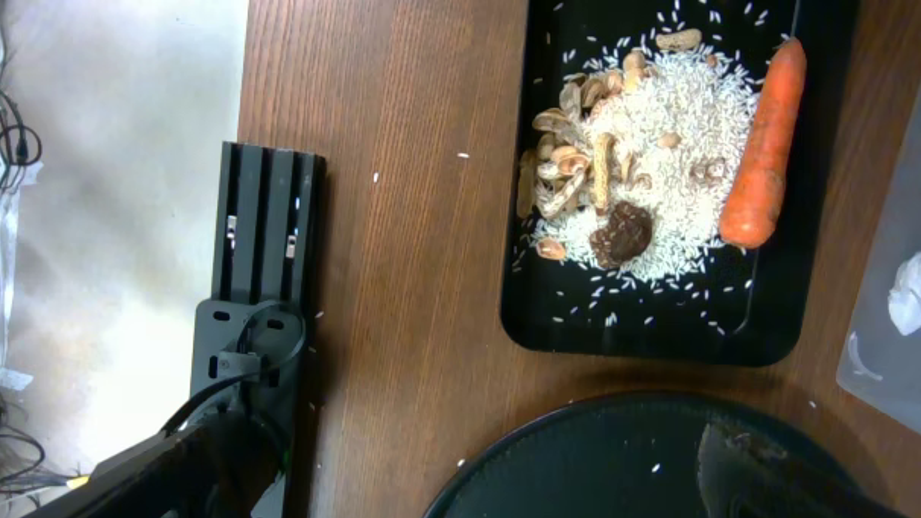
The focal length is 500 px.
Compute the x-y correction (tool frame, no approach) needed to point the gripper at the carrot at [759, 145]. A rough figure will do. That's 18 centimeters right and 1 centimeter up.
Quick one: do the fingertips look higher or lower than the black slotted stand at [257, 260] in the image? The fingertips are lower in the image.
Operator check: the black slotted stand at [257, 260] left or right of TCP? My answer: left.
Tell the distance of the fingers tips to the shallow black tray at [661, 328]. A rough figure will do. I'd put it at 28 centimeters.
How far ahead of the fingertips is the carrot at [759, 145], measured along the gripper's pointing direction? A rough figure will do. 24 centimeters from the fingertips.
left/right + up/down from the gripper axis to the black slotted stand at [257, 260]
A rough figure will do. You'd move 14 centimeters left and 6 centimeters down.
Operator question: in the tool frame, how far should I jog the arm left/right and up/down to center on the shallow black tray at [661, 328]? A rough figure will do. The gripper should go 14 centimeters right and 11 centimeters down.
